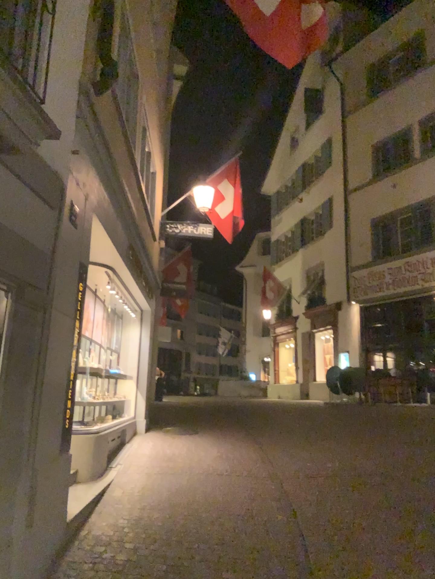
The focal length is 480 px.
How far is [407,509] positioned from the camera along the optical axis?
4.47m

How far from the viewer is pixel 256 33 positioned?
3.86 meters

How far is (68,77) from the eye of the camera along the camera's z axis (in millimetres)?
3240

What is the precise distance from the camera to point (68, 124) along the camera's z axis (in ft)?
10.8

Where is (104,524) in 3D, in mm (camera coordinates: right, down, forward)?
(-918, 1974, 3953)

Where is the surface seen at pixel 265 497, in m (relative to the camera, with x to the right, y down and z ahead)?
(0.48, 2.12, 4.78)

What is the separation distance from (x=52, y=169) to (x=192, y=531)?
2.98 metres

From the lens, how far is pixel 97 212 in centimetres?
463

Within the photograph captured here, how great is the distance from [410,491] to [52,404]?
146 inches

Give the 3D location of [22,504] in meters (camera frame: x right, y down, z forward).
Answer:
(-1.12, 1.27, 2.79)

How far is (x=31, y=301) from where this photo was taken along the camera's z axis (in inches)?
113

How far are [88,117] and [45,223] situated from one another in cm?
135

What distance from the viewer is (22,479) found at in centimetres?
277

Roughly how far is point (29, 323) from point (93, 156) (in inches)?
73.9

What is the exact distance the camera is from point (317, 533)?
157 inches

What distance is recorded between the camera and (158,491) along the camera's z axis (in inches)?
191
